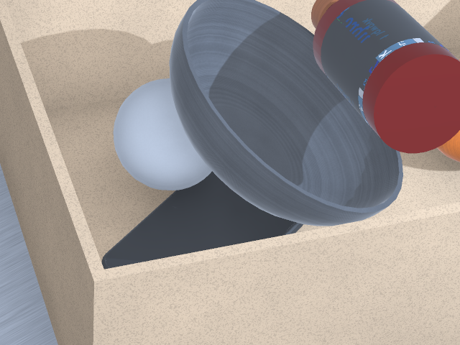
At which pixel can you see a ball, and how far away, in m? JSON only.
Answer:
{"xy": [156, 140], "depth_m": 0.758}

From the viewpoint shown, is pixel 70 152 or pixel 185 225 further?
pixel 70 152

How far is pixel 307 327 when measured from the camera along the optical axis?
2.177 feet

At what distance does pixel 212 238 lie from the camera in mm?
770

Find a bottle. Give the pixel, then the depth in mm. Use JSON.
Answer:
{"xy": [389, 71], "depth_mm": 697}

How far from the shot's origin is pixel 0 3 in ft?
2.413

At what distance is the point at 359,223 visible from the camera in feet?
2.072

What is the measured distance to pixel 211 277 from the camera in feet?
2.019

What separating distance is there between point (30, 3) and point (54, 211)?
0.603ft

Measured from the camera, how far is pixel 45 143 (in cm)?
65.5

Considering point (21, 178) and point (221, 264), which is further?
point (21, 178)

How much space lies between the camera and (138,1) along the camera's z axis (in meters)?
0.822

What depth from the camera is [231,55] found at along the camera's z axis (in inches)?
31.04

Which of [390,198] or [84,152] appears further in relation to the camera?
[84,152]

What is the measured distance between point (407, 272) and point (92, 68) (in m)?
0.274

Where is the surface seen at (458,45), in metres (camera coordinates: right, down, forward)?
(0.156, -0.086, 0.937)

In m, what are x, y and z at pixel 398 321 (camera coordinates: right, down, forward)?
(0.084, 0.074, 0.685)

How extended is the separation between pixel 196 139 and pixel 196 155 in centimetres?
6.6

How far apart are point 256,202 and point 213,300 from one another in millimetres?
90
